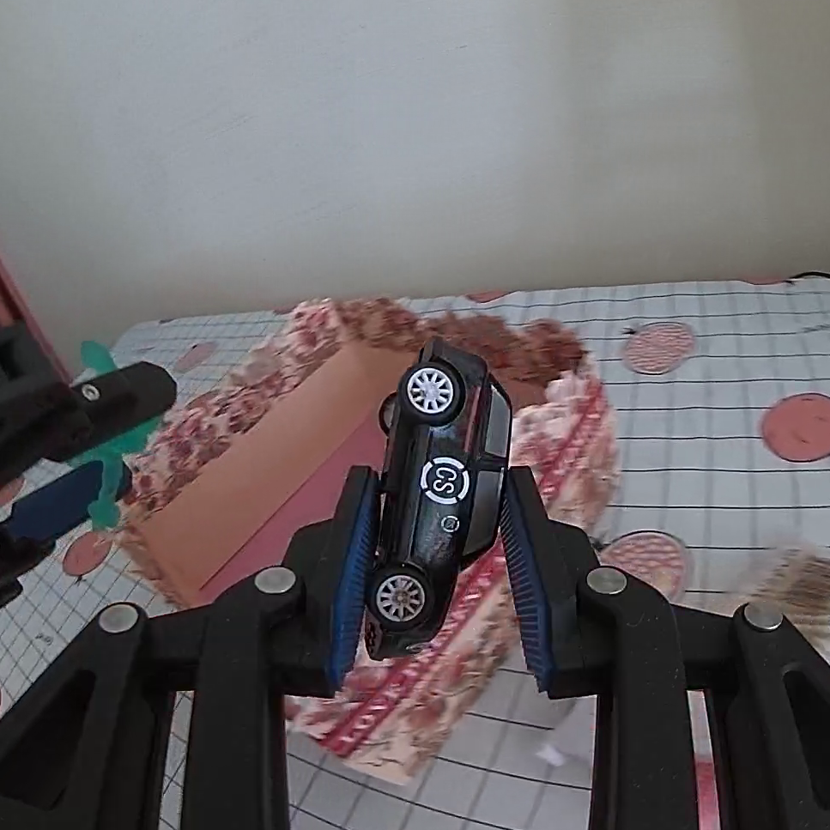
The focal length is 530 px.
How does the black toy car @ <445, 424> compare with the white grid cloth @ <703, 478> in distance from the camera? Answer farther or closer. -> Closer
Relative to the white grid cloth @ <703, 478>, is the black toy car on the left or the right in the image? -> Left
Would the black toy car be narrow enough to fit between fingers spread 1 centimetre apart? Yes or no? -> No
